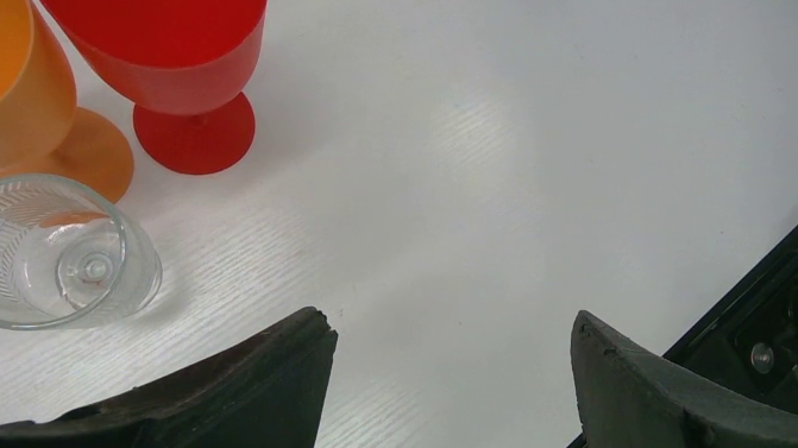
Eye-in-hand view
Question: Would shoving the orange goblet near (25, 131) leftward bring it closer to the middle of the picture?
A) no
B) yes
Answer: A

Question: Would pulling the red cup near (162, 24) toward the orange goblet near (25, 131) mean dragging it to the right in the image?
A) no
B) yes
Answer: A

Question: If the picture loses rows of pixels from its bottom, does the orange goblet near (25, 131) outlast the red cup near (162, 24)?
A) yes
B) no
Answer: B

